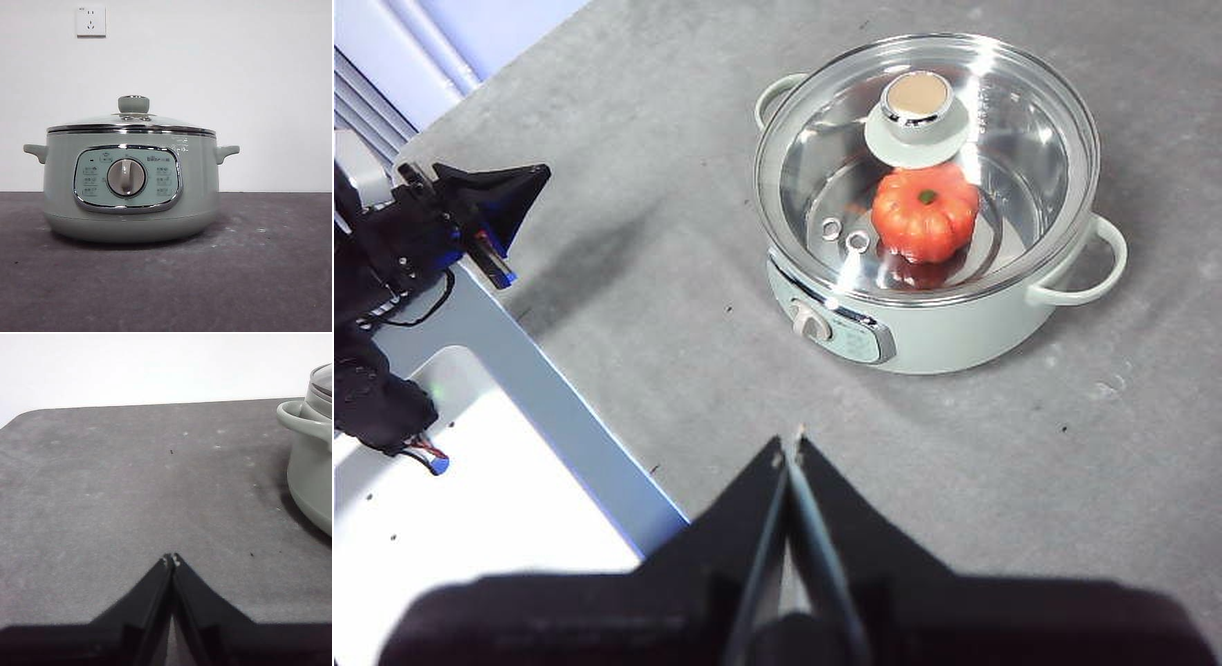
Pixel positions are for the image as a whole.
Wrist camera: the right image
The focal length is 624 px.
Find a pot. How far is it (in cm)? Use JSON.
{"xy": [943, 340], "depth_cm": 43.4}
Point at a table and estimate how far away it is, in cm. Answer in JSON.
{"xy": [679, 208], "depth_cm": 64.4}
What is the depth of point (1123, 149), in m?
0.58
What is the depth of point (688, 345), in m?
0.57
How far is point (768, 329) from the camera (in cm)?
56.4
